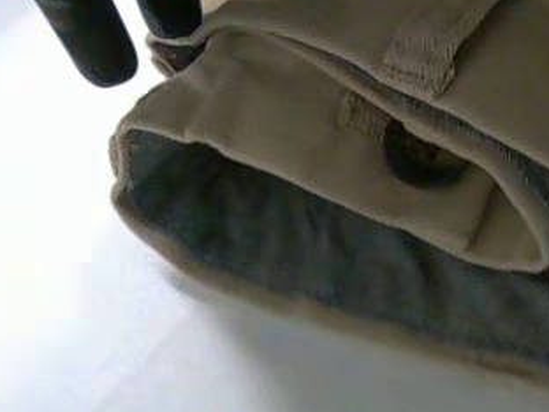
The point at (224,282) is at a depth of 193 mm.
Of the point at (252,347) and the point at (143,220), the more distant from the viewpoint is the point at (143,220).
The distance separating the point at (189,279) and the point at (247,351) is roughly 36 mm.
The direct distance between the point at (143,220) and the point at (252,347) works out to 56 mm.
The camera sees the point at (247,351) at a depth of 176 mm.
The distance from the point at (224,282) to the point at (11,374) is 74 mm.
